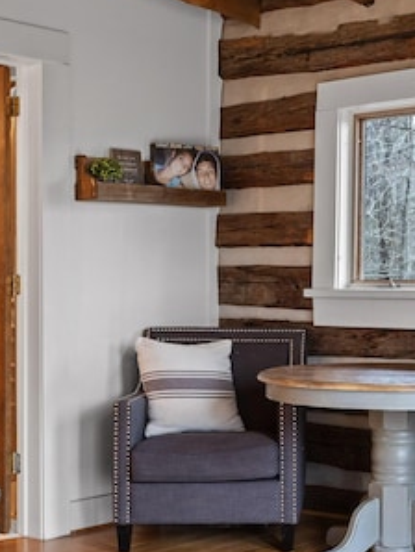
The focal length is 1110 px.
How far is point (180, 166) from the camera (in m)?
5.43
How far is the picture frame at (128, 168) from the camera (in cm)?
520.3
